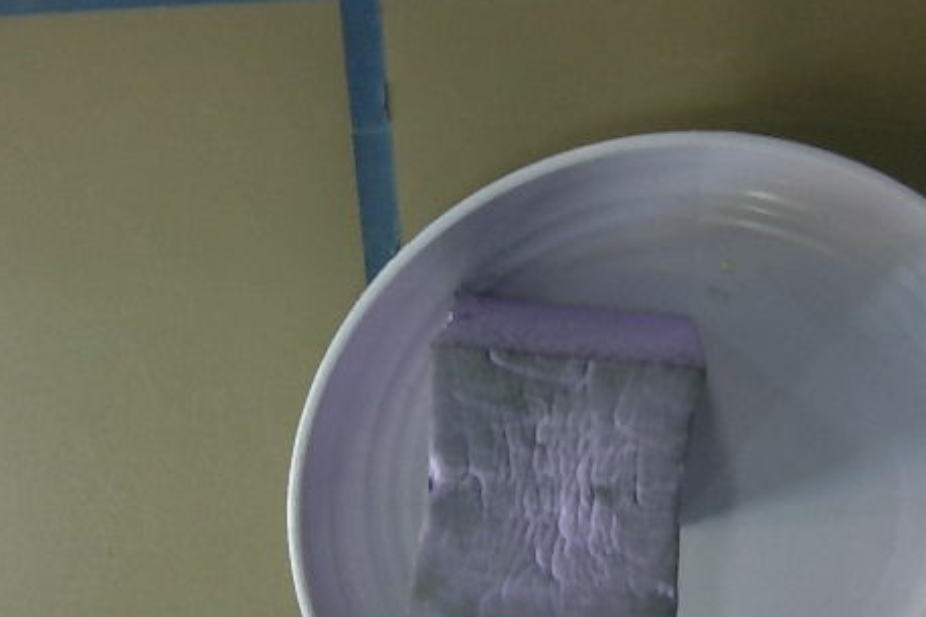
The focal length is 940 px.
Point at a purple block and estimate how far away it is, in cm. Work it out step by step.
Position in the image: (561, 492)
Opposite edges: (429, 456), (680, 484)
Size in pixels = √((680 − 429)² + (484 − 456)²) = 253 px
Actual size ≈ 5.4 cm
Depth = focal length × actual size ÷ size in pixels = 940 × 5.4 ÷ 253 = 20.1 cm
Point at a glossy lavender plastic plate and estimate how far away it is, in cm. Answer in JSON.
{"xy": [914, 559], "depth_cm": 25.3}
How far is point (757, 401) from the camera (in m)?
0.244
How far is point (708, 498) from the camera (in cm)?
25.1
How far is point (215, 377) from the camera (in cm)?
25.0
